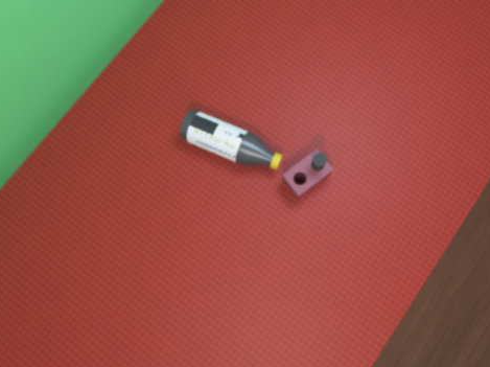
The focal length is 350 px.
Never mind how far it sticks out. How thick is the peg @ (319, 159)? Approx. 2.4cm
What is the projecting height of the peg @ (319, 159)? Approx. 3.6cm
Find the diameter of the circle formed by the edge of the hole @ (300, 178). Approx. 2.4cm
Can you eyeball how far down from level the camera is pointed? Approx. 78 deg
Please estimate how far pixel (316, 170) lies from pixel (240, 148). Approx. 14.1cm
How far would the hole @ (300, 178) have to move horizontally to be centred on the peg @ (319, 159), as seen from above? Approx. 4.1cm
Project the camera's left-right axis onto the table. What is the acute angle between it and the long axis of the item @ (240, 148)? Approx. 24 deg
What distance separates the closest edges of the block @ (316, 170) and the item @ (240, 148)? Approx. 1.7cm
